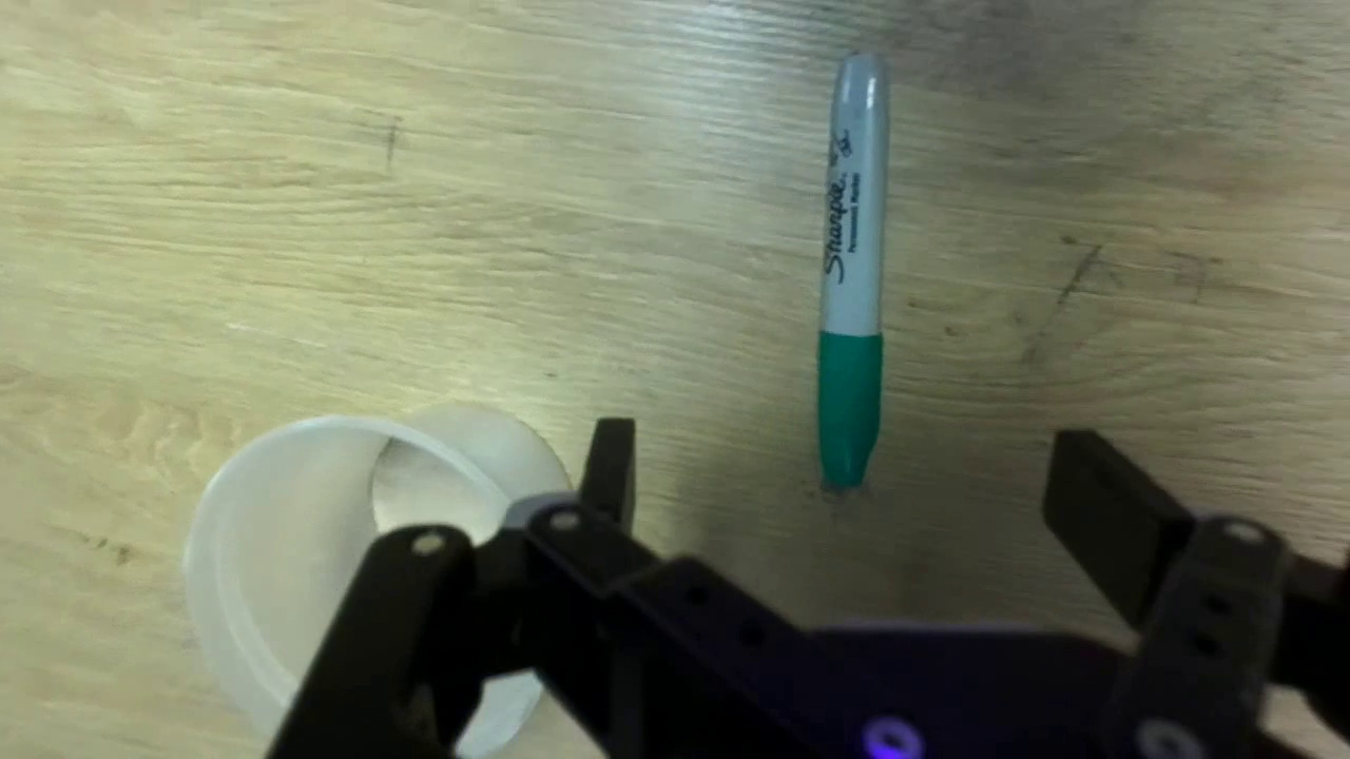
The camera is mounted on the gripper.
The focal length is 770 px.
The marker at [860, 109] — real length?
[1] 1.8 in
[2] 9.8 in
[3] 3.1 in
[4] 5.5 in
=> 4
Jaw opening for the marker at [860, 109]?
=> 0.7 in
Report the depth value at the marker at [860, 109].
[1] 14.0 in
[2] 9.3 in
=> 2
